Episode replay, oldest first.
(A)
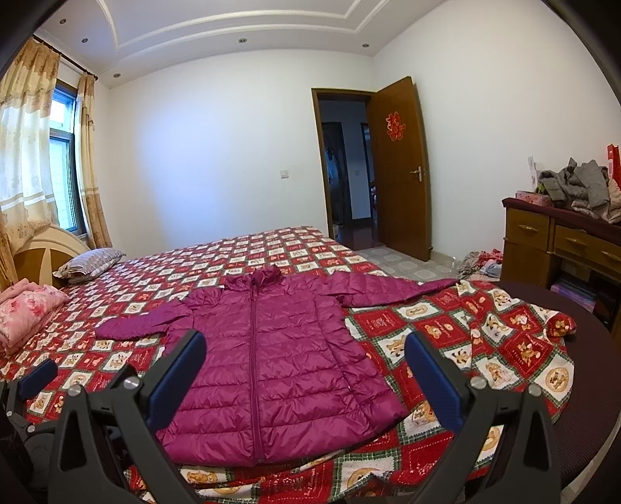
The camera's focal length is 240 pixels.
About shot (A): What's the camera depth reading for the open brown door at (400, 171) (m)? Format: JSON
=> {"result_m": 2.40}
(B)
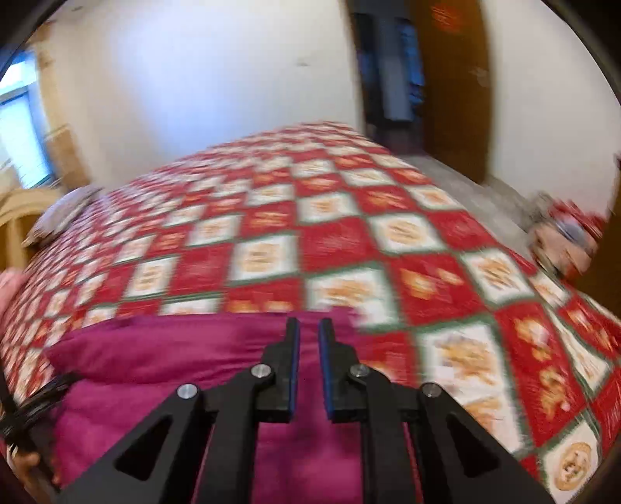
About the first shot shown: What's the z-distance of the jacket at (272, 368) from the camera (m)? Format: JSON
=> {"result_m": 0.39}
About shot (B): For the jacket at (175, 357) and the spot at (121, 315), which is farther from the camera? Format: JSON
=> {"result": "spot at (121, 315)"}
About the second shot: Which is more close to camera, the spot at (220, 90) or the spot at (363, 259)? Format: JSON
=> {"result": "spot at (363, 259)"}
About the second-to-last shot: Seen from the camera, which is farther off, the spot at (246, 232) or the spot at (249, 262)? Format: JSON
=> {"result": "spot at (246, 232)"}
